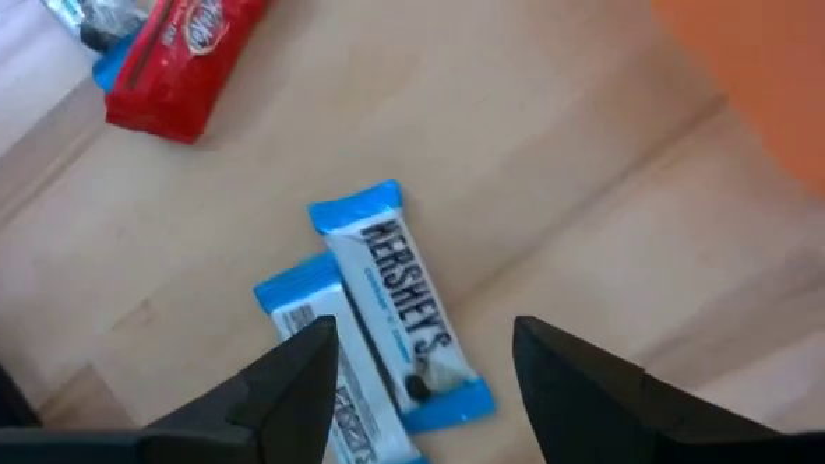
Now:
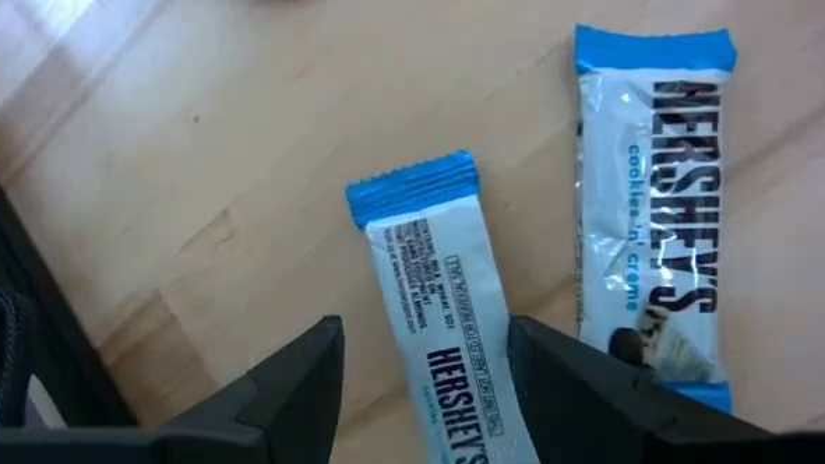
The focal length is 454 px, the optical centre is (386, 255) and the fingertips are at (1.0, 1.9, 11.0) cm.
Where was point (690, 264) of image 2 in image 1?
[427, 322]
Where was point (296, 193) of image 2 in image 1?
[202, 290]
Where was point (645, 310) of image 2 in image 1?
[416, 359]
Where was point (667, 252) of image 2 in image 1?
[411, 321]
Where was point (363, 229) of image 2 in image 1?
[270, 314]
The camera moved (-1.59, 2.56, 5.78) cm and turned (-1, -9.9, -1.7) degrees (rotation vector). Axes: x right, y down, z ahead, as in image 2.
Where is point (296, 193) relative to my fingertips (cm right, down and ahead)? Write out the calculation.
Match in image 1: (202, 290)
Lens distortion: small
Without the rotation = (202, 290) rotated by (1, 9.9, 1.7) degrees = (288, 276)
Parallax in y = 276 − 193 = 83 px
Pixels from centre = 276 − 255 = 21 px
Depth = (focal length × move down − pixels from centre × move ahead) ÷ parallax = (454 × 2.56 − 21 × 5.78) ÷ 83 = (1162.24 − 121.38) ÷ 83 = 1040.86 ÷ 83 = 12.5 cm
Right of the camera = (x − centre x) × depth ÷ focal length = (296 − 386) × 12.5 ÷ 454 = -2.5 cm
Down from the camera = (y − centre y) × depth ÷ focal length = (193 − 255) × 12.5 ÷ 454 = -1.7 cm
From the fingertips = (right, down, depth) − fingertips = (-2.5, -1.7, 12.5) − (1.0, 1.9, 11.0) = (-3.5, -3.6, 1.5) cm
Between the fingers? no
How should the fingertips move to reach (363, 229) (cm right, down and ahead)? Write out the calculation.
Match in image 1: (270, 314)
Lens distortion: small
Without the rotation = (270, 314) rotated by (1, 9.9, 1.7) degrees = (349, 302)
Parallax in y = 302 − 229 = 73 px
Pixels from centre = 302 − 255 = 47 px
Depth = (focal length × move down − pixels from centre × move ahead) ÷ parallax = (454 × 2.56 − 47 × 5.78) ÷ 73 = (1162.24 − 271.66) ÷ 73 = 890.58 ÷ 73 = 12.2 cm
Right of the camera = (x − centre x) × depth ÷ focal length = (363 − 386) × 12.2 ÷ 454 = -0.6 cm
Down from the camera = (y − centre y) × depth ÷ focal length = (229 − 255) × 12.2 ÷ 454 = -0.7 cm
From the fingertips = (right, down, depth) − fingertips = (-0.6, -0.7, 12.2) − (1.0, 1.9, 11.0) = (-1.6, -2.6, 1.2) cm
Between the fingers? no
